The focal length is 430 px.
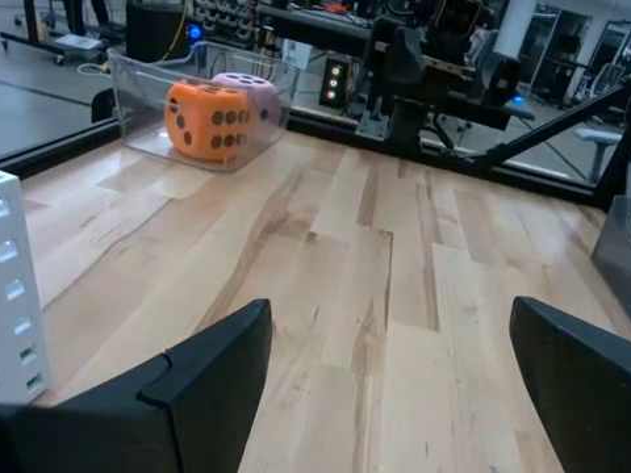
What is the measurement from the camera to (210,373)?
0.238 feet

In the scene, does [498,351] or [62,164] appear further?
[62,164]

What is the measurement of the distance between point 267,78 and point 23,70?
11.935ft

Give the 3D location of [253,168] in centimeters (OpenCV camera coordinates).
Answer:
(-7.8, -8.6, 55.3)

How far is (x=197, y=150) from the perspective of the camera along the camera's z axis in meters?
0.52

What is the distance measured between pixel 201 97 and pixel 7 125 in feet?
8.89

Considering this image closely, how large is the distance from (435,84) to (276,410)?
444mm

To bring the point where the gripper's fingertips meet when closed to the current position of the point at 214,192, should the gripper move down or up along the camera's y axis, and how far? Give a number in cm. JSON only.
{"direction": "up", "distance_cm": 6.8}

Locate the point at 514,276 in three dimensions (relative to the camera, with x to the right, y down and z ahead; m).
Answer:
(0.211, 0.043, 0.433)

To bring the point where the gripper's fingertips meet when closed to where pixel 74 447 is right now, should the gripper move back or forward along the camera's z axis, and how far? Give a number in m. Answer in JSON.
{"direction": "back", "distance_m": 0.064}

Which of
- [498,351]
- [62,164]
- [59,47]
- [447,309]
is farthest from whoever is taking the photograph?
[59,47]

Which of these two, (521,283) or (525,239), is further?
(525,239)

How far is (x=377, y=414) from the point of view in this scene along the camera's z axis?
256 millimetres

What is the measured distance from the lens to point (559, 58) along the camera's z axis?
443.8cm

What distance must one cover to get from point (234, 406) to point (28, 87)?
12.631 feet

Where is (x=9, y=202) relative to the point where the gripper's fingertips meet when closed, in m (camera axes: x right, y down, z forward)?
(-0.142, -0.033, 0.074)

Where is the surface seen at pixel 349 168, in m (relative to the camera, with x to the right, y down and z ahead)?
(0.050, -0.098, 0.620)

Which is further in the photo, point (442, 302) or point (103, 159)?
point (103, 159)

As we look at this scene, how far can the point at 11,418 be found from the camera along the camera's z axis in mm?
38

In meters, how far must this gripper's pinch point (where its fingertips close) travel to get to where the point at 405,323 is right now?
0.24

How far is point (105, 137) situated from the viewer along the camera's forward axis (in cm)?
53.5

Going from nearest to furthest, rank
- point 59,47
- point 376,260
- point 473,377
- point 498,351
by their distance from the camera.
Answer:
point 473,377, point 498,351, point 376,260, point 59,47

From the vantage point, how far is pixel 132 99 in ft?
1.67

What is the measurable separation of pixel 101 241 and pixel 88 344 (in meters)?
0.12

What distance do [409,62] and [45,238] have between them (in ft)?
1.28

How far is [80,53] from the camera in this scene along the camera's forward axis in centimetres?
382.0

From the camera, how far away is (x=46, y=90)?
126.31 inches
